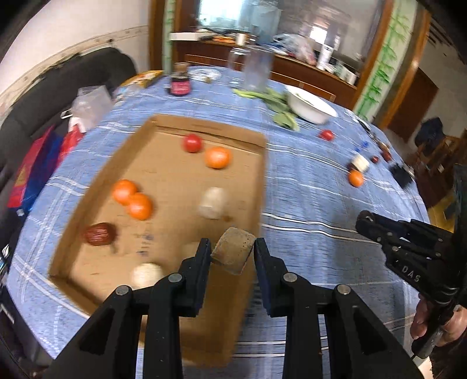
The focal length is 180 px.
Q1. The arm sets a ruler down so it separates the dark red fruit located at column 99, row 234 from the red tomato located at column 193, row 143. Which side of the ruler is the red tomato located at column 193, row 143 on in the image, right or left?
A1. right

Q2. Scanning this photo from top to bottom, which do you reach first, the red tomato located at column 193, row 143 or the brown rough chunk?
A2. the red tomato

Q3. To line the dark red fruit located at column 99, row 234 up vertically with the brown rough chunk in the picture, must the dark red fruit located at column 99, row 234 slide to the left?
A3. no

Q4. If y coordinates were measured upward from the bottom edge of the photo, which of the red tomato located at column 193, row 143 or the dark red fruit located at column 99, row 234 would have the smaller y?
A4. the dark red fruit

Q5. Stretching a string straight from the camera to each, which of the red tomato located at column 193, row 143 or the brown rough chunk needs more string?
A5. the red tomato

